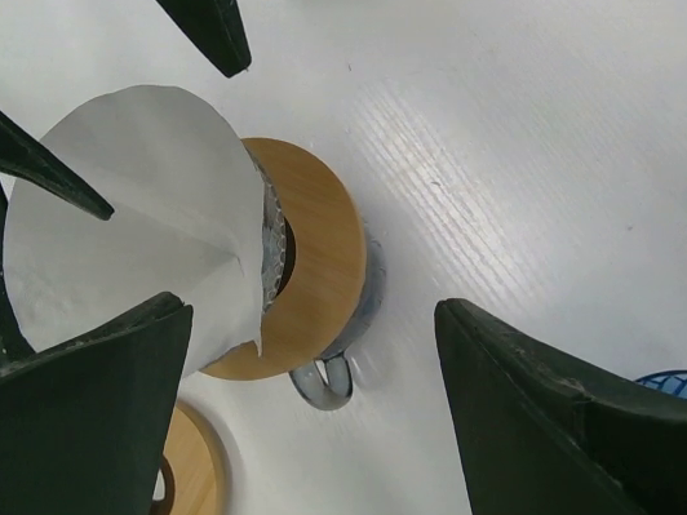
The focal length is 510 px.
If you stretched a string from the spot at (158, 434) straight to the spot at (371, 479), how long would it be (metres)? 0.229
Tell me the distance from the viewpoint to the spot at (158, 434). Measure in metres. 0.121
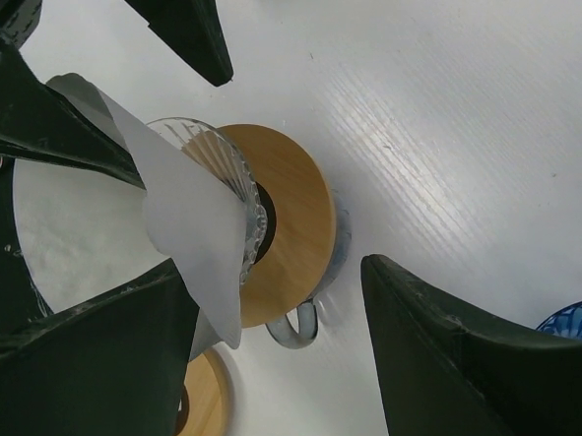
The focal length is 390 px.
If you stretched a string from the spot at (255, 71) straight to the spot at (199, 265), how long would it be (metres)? 0.266
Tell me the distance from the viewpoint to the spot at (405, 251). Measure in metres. 0.293
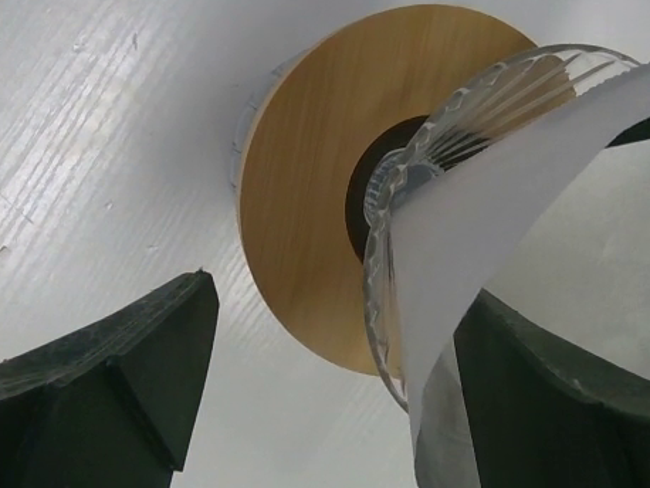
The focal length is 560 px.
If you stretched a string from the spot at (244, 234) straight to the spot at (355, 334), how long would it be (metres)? 0.048
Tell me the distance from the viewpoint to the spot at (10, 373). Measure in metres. 0.084
